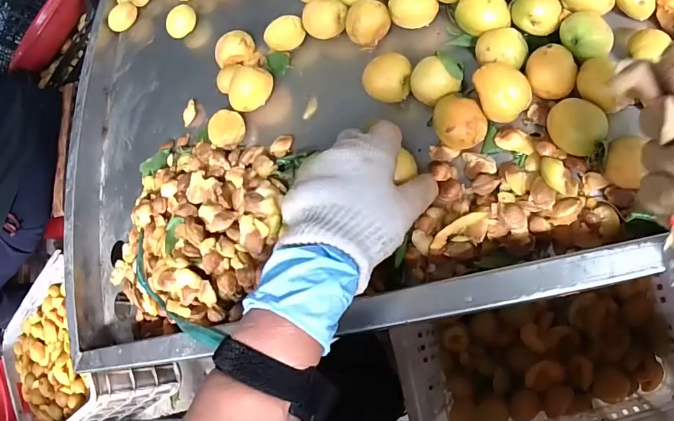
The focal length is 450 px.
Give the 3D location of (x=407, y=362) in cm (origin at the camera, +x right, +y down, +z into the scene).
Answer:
(7.9, 17.7, 49.3)

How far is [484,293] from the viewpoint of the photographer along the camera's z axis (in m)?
0.30

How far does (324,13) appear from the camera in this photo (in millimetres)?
457

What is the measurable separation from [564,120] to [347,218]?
0.19 m

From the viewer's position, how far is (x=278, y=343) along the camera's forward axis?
26.3 centimetres

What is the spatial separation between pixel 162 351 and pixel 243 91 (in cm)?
29.5

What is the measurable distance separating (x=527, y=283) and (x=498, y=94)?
154 millimetres

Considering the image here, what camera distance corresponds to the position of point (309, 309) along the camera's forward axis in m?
0.27

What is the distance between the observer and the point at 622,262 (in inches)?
10.19

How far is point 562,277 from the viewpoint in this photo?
278 mm

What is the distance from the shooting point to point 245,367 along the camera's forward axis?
0.26m

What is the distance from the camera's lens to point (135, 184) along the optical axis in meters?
0.59

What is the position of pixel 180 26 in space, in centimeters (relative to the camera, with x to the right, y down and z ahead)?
(-24.2, -27.6, 59.7)

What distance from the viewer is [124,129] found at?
63.3cm

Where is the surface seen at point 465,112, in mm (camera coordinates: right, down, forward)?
(103, -83, 351)
